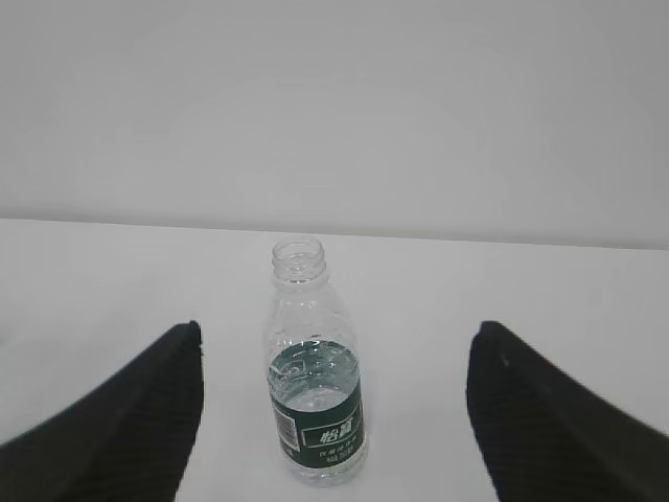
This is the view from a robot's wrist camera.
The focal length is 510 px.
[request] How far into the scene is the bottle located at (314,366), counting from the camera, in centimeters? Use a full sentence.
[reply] The bottle located at (314,366) has a depth from the camera of 29.8 cm.
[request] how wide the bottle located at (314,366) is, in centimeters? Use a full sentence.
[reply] The true width of the bottle located at (314,366) is 5.5 cm.
